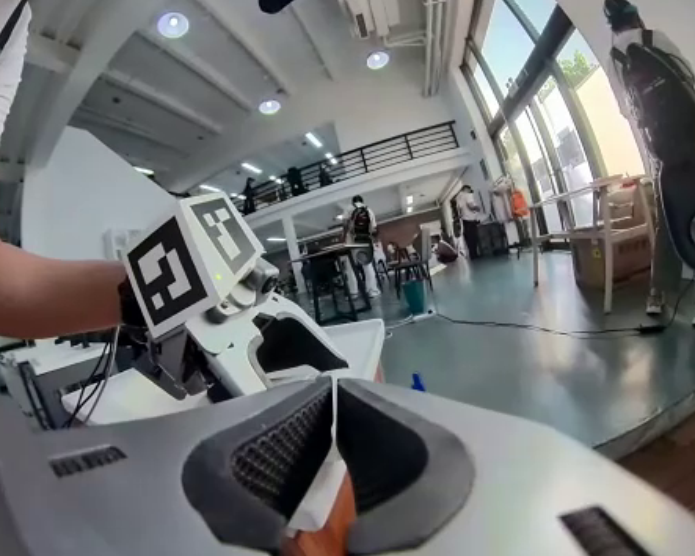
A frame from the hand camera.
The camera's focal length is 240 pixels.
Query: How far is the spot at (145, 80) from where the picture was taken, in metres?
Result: About 3.765m.
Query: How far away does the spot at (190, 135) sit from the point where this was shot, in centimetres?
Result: Maybe 659.7cm.
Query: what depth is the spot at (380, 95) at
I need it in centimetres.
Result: Looks like 595.8cm.
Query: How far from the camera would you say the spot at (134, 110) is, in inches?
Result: That's 175.5in.
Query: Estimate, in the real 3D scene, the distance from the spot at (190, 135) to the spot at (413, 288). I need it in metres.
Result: I get 9.162m.
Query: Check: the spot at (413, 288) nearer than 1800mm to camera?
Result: No.
